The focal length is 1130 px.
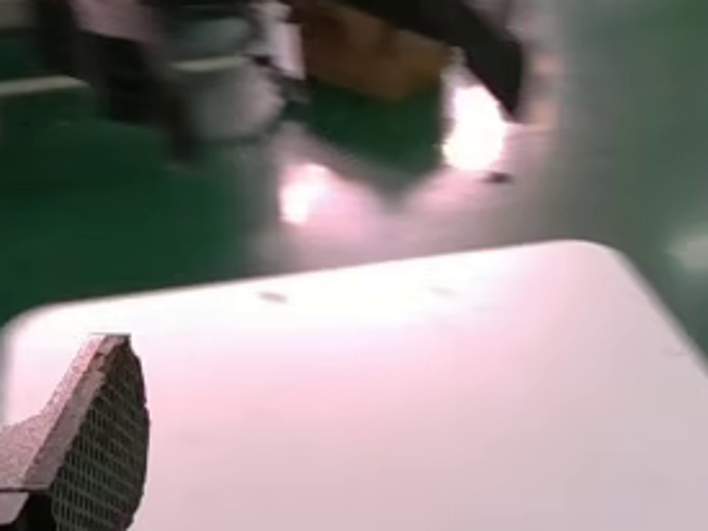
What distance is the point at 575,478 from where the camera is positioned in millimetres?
726

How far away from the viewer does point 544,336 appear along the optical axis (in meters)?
0.857

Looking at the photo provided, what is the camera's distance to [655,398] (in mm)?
794

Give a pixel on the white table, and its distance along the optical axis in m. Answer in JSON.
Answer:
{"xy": [464, 529], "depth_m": 0.690}

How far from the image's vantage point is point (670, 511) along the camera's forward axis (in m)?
0.702

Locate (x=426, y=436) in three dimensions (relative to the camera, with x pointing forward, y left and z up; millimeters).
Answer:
(765, -50, -118)

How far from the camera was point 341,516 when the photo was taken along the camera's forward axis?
2.318 feet

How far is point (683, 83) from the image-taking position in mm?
3098

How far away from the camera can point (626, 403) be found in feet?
2.591

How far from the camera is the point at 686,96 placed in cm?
303.3

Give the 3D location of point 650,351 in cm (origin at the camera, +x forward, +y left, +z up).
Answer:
(84.0, -22.6, -6.6)
